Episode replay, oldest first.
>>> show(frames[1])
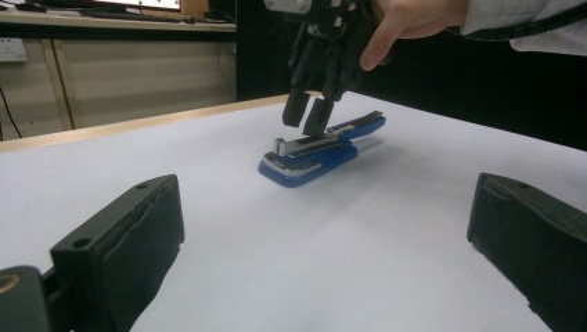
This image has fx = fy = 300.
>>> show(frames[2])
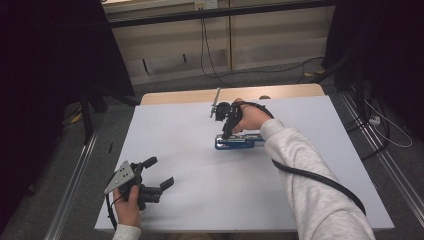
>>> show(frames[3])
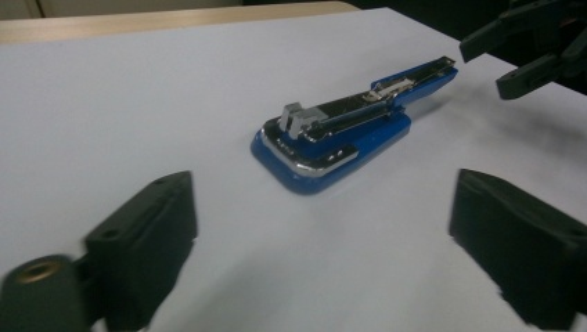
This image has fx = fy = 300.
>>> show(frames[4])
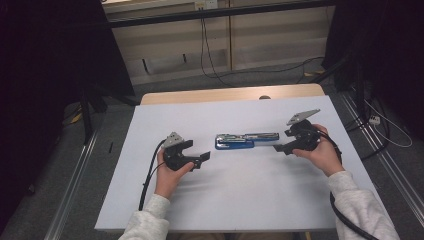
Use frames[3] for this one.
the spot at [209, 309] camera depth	5 inches
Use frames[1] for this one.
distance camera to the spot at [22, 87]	47 inches
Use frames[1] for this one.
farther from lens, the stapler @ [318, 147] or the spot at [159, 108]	the spot at [159, 108]
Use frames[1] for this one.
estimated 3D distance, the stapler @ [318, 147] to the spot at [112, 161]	9 inches
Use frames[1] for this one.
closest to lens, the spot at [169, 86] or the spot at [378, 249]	the spot at [378, 249]
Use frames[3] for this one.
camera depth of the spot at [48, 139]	7 inches
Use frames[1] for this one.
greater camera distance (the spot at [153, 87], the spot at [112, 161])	the spot at [153, 87]
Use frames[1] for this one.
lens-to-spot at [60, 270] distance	2 inches
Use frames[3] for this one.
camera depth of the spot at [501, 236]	3 inches
